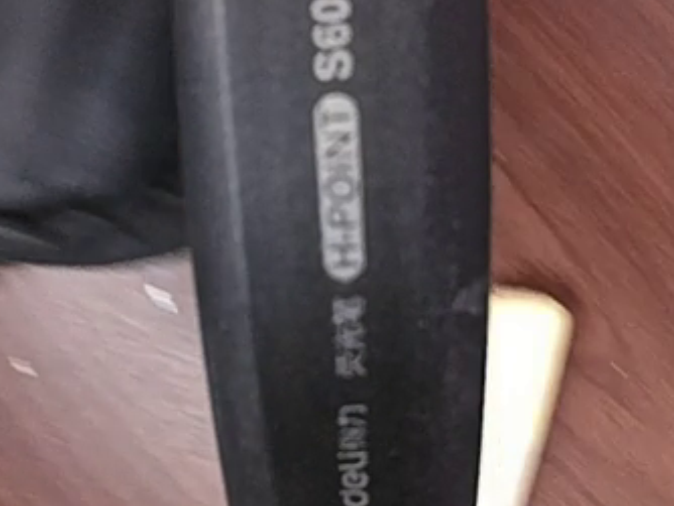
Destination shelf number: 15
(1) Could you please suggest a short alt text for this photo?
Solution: Close-up of a black Deli highlighter
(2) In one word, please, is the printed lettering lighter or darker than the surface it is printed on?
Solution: Lighter
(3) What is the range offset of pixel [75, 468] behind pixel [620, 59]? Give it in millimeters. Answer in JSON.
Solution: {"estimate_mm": 42}
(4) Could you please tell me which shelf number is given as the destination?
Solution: The destination is shelf number 15.
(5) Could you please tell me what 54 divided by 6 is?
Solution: It is 9
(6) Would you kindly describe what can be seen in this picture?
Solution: A black pen-like marker with pale printed lettering is seen up close over a reddish-brown wood-grain surface, with a cream-coloured object partly hidden behind it.
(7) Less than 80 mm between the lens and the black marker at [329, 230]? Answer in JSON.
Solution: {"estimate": true}
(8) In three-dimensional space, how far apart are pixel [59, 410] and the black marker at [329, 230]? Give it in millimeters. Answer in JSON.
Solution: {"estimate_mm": 217}
